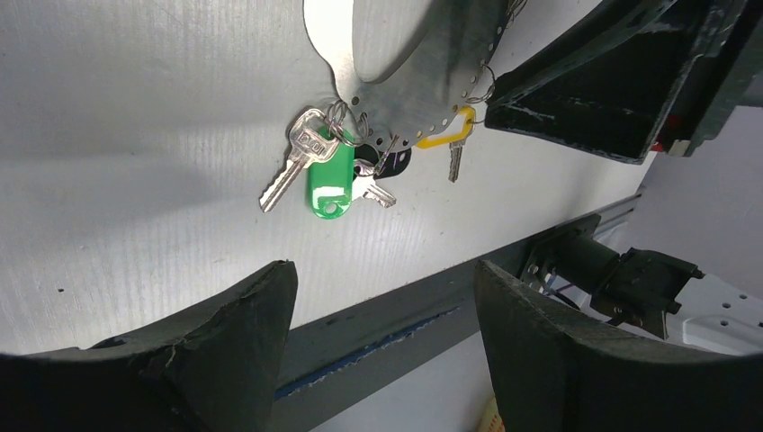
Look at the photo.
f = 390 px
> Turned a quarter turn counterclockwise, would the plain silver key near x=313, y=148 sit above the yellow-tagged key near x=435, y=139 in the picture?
No.
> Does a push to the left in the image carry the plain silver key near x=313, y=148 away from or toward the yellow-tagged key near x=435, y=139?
Away from.
